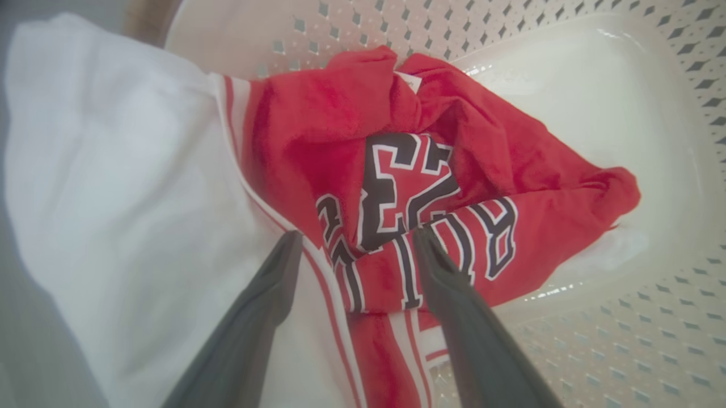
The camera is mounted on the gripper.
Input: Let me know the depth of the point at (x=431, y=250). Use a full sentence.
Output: The point at (x=431, y=250) is at a depth of 3.6 inches.
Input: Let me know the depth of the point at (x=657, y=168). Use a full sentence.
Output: The point at (x=657, y=168) is at a depth of 7.3 inches.
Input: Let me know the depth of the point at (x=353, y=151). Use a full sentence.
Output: The point at (x=353, y=151) is at a depth of 5.7 inches.
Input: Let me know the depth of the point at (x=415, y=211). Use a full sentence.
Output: The point at (x=415, y=211) is at a depth of 7.0 inches.
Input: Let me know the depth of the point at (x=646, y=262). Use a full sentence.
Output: The point at (x=646, y=262) is at a depth of 7.2 inches.
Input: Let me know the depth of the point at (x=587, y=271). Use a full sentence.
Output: The point at (x=587, y=271) is at a depth of 7.5 inches.
